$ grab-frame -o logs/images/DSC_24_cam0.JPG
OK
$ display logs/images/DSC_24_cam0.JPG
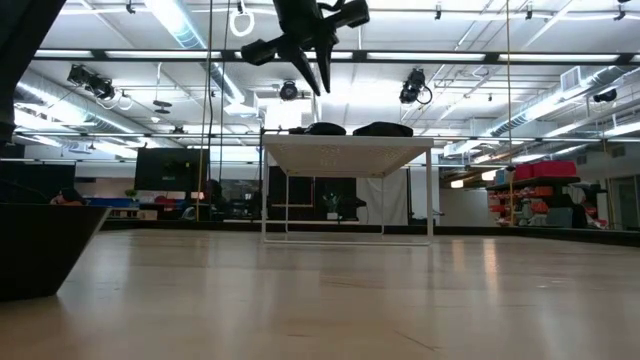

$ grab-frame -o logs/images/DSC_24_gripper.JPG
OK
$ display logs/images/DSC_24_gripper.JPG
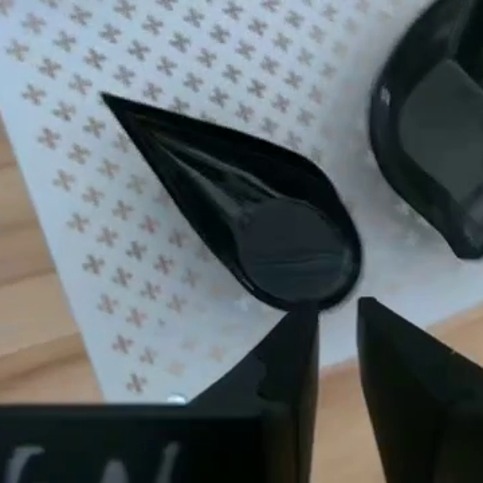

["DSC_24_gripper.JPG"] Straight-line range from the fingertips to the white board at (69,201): 11 cm.
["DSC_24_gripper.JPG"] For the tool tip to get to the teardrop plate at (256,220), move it 3 cm left, 1 cm up and 5 cm forward.
